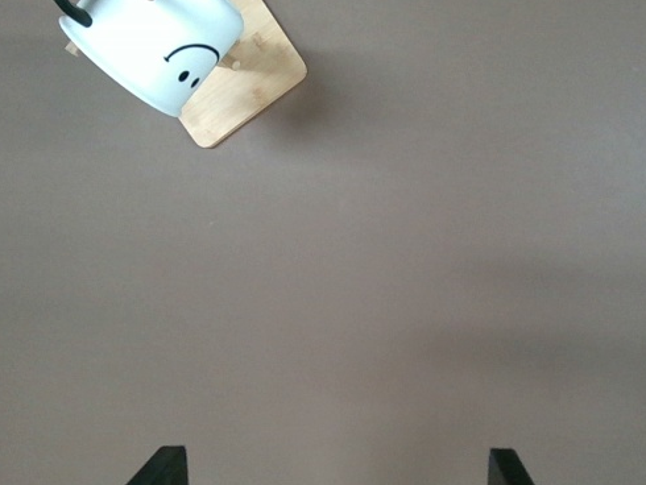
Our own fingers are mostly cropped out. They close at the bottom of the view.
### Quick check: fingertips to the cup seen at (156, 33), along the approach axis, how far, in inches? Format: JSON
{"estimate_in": 6.9}

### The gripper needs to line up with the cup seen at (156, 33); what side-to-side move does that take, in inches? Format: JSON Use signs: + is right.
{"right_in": -4.9}

